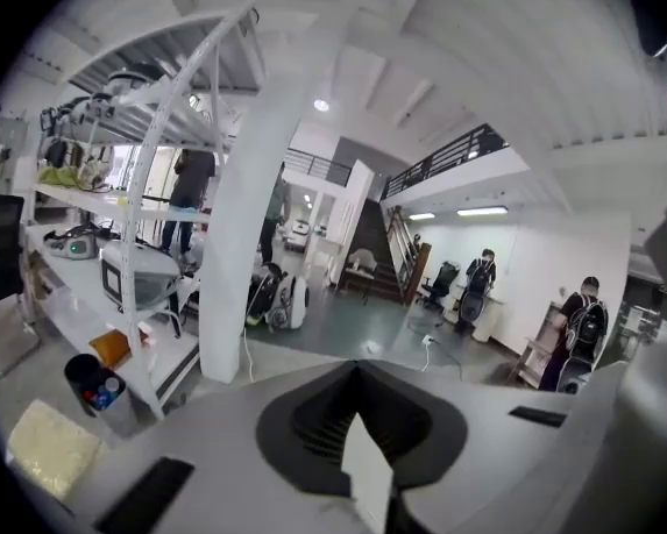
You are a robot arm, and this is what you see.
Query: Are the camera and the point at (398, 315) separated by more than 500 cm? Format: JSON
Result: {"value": false}
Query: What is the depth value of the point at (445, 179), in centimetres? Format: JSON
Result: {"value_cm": 264.3}
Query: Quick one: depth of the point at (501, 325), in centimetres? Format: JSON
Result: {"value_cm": 197.2}
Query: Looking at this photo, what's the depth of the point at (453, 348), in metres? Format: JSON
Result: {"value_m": 1.681}
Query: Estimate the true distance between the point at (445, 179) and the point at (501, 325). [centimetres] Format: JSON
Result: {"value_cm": 268.1}
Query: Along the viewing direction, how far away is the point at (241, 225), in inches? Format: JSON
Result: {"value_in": 31.8}
